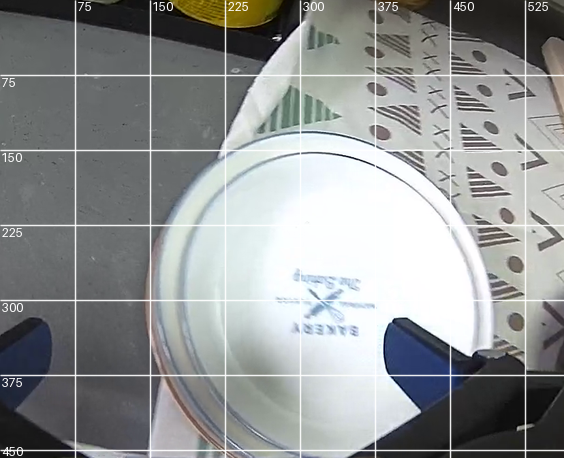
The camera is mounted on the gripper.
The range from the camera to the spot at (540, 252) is 0.385m.
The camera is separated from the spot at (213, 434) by 0.224m.
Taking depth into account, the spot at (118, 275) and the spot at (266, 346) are 0.095m apart.
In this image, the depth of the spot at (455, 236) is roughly 0.307m.
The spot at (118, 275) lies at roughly 0.283m from the camera.
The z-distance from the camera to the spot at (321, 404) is 0.261m.
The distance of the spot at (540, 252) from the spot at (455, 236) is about 0.134m.
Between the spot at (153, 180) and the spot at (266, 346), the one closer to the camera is the spot at (266, 346).
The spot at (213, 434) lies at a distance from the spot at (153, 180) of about 0.165m.
